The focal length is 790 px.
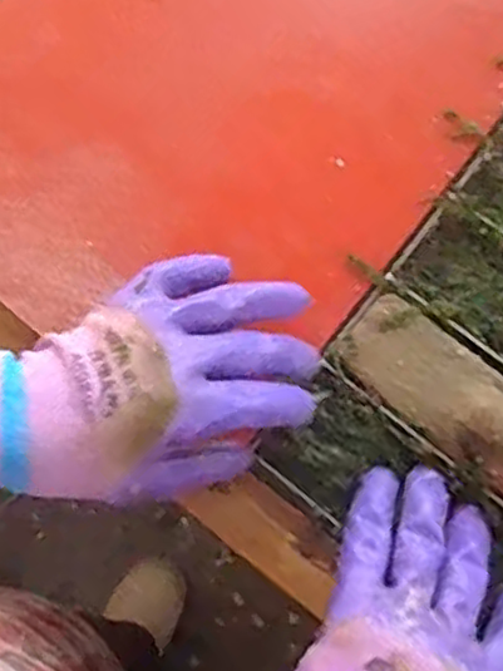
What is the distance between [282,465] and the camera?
407 millimetres

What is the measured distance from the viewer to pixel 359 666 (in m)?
0.339

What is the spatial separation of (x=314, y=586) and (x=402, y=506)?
2.40 inches

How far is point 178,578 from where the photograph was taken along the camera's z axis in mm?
1178

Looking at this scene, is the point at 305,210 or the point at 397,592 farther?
the point at 305,210

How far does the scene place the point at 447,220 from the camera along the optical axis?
0.436 m

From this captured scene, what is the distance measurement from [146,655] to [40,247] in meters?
0.864

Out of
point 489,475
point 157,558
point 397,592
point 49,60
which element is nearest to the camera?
point 397,592

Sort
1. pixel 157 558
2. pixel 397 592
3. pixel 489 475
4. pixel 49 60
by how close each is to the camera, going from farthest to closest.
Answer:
pixel 157 558, pixel 49 60, pixel 489 475, pixel 397 592

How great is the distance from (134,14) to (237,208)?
0.144m

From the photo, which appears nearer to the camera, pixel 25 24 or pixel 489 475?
pixel 489 475

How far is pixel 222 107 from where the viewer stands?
452 mm

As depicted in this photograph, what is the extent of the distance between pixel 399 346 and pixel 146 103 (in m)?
0.201

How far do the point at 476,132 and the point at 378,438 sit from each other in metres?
0.182

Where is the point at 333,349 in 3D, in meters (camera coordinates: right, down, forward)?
(0.042, 0.006, 0.420)

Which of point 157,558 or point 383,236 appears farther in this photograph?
point 157,558

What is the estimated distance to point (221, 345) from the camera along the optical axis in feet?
1.185

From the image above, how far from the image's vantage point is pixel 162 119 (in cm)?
45.1

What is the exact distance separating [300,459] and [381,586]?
0.235 feet

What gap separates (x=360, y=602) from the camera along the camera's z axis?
14.19 inches

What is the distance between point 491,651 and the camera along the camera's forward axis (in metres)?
0.369

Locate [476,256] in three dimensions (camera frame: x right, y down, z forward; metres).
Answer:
(0.121, -0.044, 0.434)

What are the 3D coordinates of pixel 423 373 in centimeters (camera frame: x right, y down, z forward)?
(8.7, 1.8, 41.3)
